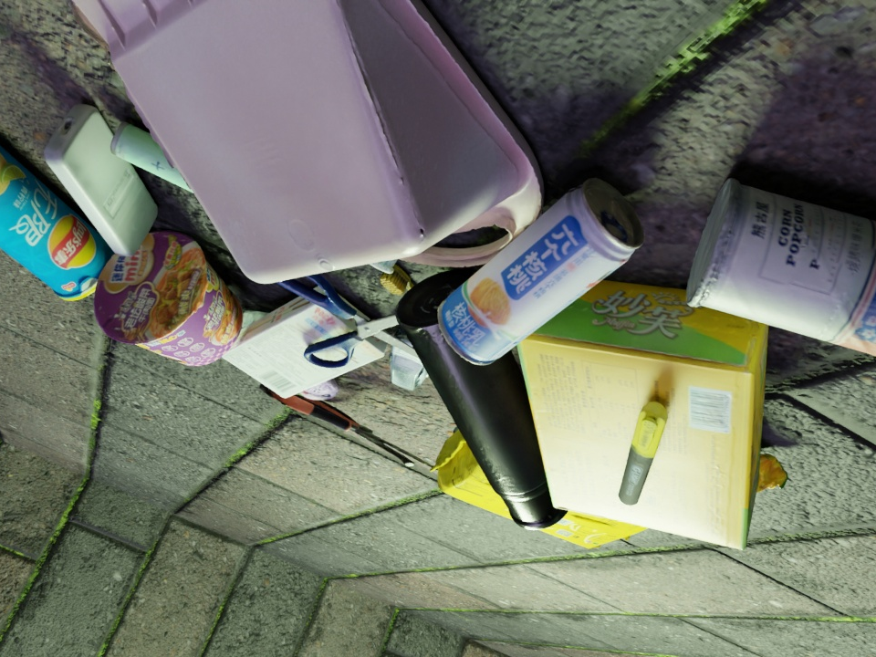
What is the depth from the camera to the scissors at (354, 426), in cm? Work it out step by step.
Edge pixels: (260, 385), (430, 470)
Real size parallel to the image plane ≈ 21.5 cm
Apparent size = √((430 - 260)² + (470 - 385)²) = 190 px
Focal length ≈ 840 px
Distance from the camera = focal length × real size / apparent size = 840 × 21.5 / 190 = 95.1 cm
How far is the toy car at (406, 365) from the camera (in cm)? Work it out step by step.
Edge pixels: (401, 349), (401, 389)
Real size parallel to the image plane ≈ 3.7 cm
Apparent size = 389 - 349 = 40 px
Distance from the camera = focal length × real size / apparent size = 840 × 3.7 / 40 = 77.7 cm
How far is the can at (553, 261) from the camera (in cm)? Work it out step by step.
Edge pixels: (448, 344), (628, 201)
Real size parallel to the image plane ≈ 14.1 cm
Apparent size = √((628 - 448)² + (344 - 201)²) = 230 px
Distance from the camera = focal length × real size / apparent size = 840 × 14.1 / 230 = 51.5 cm
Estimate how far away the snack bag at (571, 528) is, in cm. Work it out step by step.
Edge pixels: (445, 442), (628, 537)
Real size parallel to the image plane ≈ 21.0 cm
Apparent size = √((628 - 445)² + (537 - 442)²) = 206 px
Distance from the camera = focal length × real size / apparent size = 840 × 21.0 / 206 = 85.6 cm
